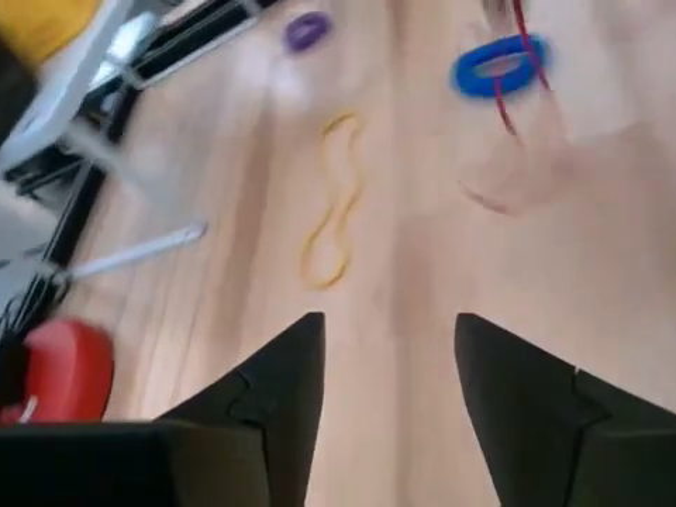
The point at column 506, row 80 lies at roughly 0.28 m from the camera.
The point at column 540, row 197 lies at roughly 0.23 m from the camera.
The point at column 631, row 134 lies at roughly 0.22 m from the camera.
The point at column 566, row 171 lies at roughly 0.23 m from the camera.
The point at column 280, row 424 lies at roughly 0.07 m from the camera.
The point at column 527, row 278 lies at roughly 0.22 m from the camera.
